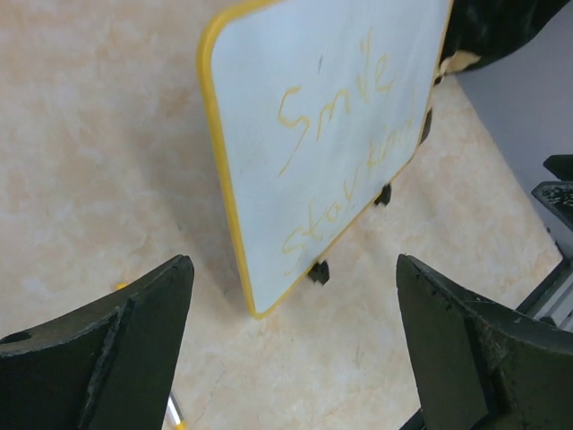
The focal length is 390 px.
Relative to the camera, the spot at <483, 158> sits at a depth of 67.5 cm.
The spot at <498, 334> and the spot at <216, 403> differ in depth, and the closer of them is the spot at <498, 334>.
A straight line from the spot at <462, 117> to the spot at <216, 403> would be 61.1 cm long.
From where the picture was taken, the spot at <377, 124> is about 39.8 cm away.
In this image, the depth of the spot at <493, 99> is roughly 72.5 cm.
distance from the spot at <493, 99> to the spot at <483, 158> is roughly 13.7 cm
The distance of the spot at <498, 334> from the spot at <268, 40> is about 19.7 cm.
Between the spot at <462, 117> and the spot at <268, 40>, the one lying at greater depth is the spot at <462, 117>.
